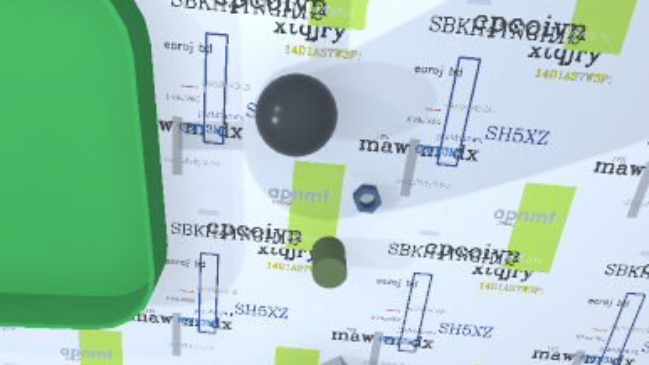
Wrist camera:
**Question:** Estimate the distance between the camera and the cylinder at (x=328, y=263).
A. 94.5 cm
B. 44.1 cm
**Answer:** B

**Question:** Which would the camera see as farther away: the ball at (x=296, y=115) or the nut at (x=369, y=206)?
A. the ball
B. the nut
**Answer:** B

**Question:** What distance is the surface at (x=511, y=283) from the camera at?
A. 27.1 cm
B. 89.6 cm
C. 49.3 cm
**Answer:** C

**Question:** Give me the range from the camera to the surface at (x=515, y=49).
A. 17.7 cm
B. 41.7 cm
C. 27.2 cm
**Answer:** B

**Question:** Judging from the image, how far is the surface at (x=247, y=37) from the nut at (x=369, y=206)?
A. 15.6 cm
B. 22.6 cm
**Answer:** A

